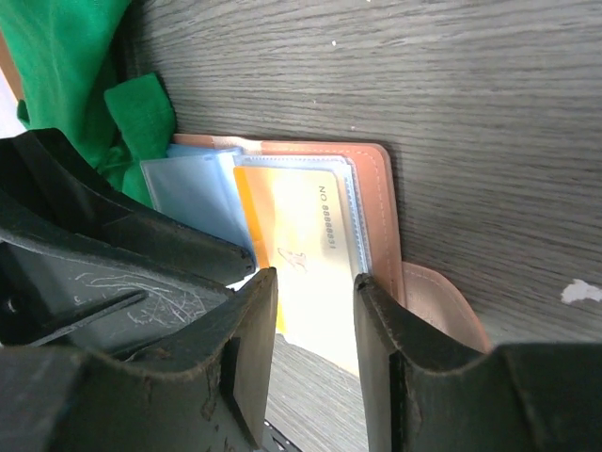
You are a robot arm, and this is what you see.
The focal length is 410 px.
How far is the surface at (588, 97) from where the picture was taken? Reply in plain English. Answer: Somewhere near 0.080 meters.
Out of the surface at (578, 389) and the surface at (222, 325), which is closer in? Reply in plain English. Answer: The nearer one is the surface at (578, 389).
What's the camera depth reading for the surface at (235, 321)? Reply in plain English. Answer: Depth: 0.094 meters.
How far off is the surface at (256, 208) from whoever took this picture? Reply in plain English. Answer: 0.174 meters, roughly.
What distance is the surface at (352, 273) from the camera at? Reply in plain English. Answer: 0.150 meters.
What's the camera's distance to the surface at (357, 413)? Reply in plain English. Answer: It's about 0.199 meters away.
